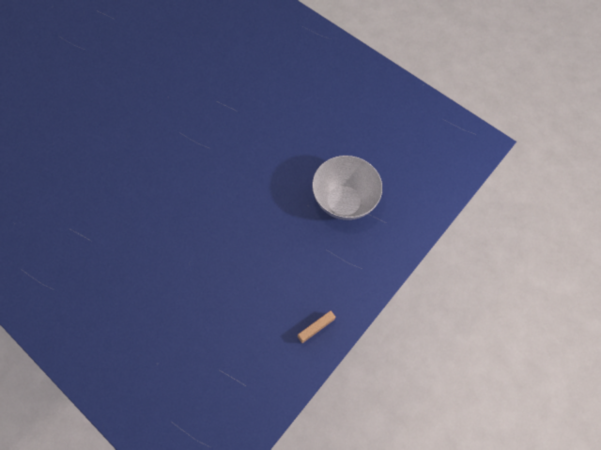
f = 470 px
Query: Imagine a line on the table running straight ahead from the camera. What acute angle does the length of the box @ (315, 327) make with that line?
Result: 51 deg
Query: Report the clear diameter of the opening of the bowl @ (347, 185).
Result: 11.0 cm
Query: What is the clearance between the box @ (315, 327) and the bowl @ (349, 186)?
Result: 14.4 cm
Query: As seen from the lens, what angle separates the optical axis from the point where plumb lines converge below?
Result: 23 deg
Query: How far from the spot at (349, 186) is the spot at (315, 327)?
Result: 25.7 cm
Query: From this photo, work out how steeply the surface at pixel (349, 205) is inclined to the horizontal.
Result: 0 deg
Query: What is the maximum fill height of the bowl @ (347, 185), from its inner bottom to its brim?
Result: 5.4 cm
